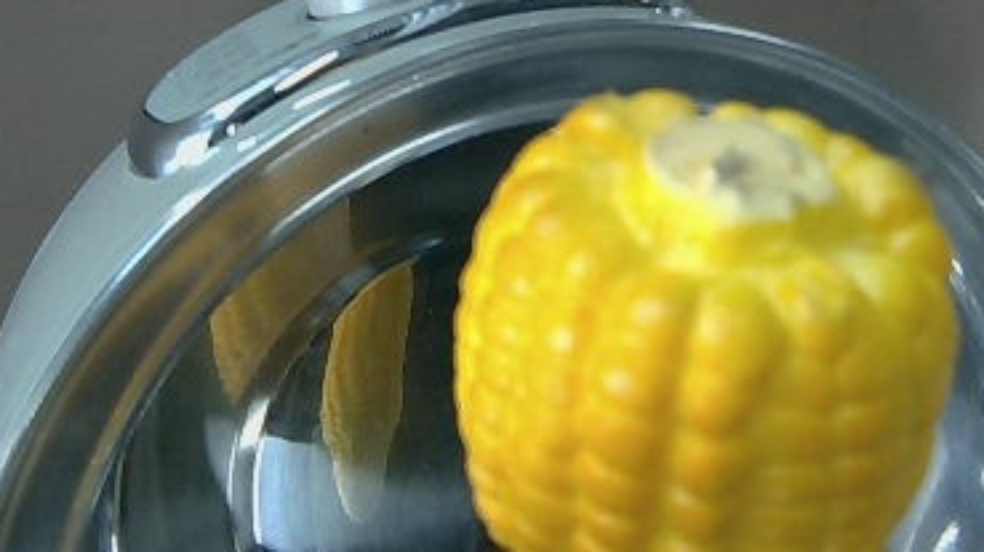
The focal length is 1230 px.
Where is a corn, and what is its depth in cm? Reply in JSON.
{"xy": [705, 348], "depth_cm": 10.8}
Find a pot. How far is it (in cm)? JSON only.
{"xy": [161, 521], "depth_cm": 28.1}
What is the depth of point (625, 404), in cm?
10.9
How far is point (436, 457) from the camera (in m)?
0.319
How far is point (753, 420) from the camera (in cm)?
10.8
